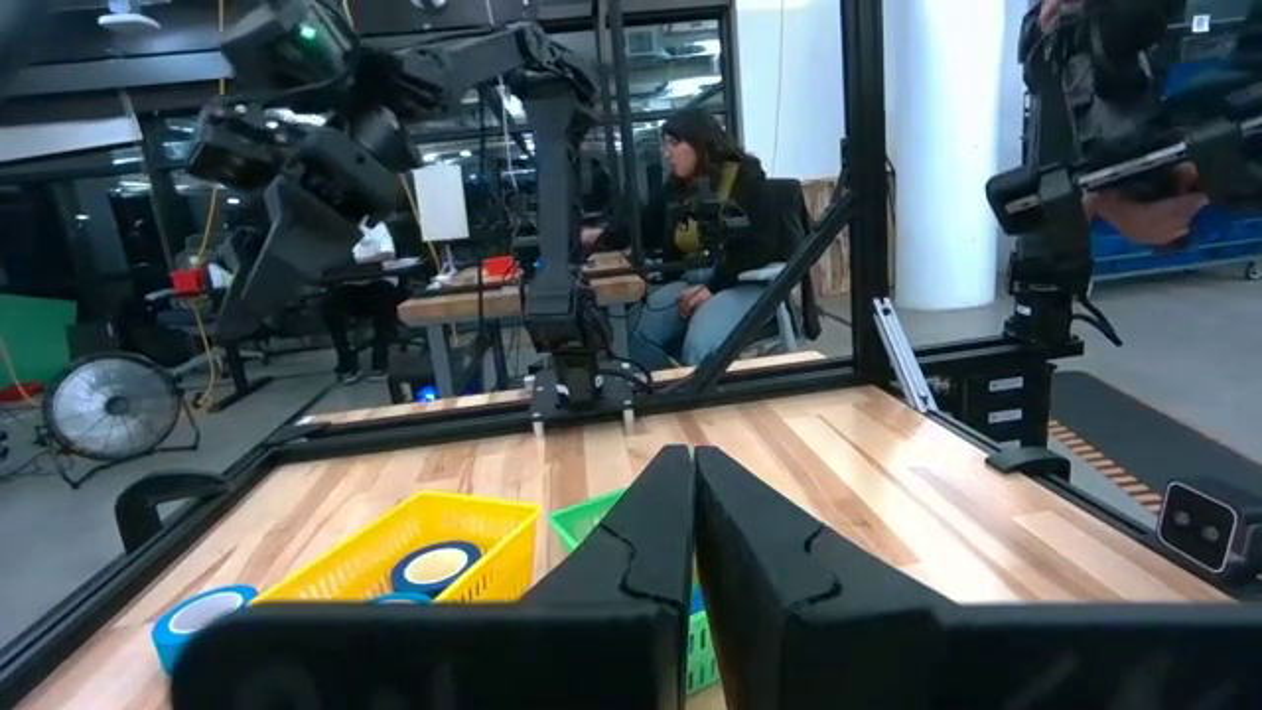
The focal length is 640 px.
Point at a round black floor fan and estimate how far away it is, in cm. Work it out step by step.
Location: (115, 405)
Edges: (97, 355), (131, 458)
Apparent size = √((131 − 97)² + (458 − 355)²) = 108 px
Real size ≈ 54.3 cm
Distance = focal length × real size ÷ apparent size = 640 × 54.3 ÷ 108 = 321.8 cm
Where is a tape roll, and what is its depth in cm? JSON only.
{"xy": [194, 604], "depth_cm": 42.6}
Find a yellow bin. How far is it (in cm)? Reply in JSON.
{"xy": [430, 519], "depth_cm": 48.0}
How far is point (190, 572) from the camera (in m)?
0.52
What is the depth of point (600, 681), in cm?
3.6
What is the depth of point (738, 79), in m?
4.19
